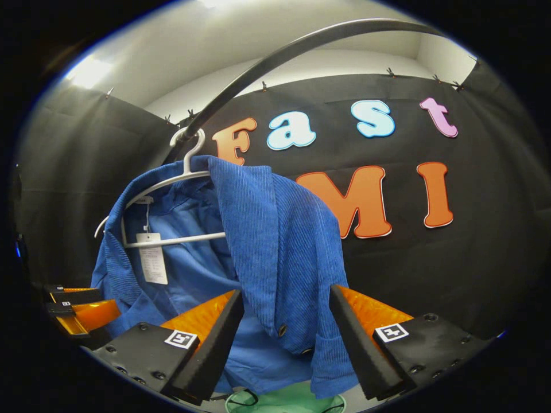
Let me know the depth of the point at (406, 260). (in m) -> ~0.582 metres
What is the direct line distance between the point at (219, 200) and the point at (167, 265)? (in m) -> ~0.164 metres
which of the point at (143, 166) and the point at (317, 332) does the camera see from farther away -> the point at (143, 166)
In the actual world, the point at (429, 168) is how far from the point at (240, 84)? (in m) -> ~0.810 metres
